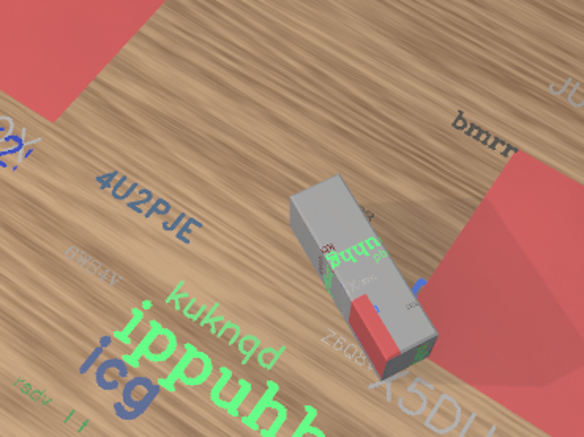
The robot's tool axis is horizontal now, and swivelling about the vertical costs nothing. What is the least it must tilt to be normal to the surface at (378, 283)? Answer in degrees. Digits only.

90

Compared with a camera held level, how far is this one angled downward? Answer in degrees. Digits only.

64

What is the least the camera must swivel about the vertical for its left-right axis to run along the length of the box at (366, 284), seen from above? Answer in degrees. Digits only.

62

